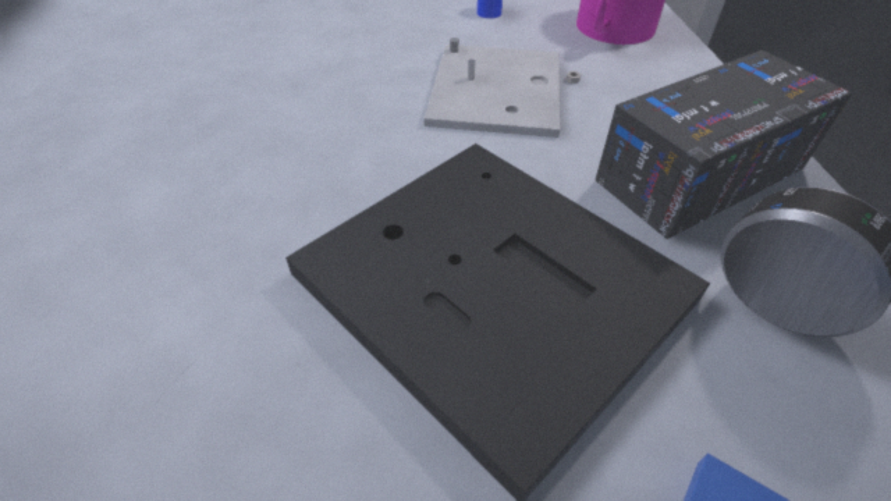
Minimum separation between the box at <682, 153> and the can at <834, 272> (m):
0.032
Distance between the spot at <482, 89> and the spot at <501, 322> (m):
0.272
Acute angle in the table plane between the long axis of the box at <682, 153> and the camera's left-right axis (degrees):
31
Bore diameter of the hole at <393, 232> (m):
0.015
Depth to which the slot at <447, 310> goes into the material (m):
0.003
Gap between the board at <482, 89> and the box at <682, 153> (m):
0.061
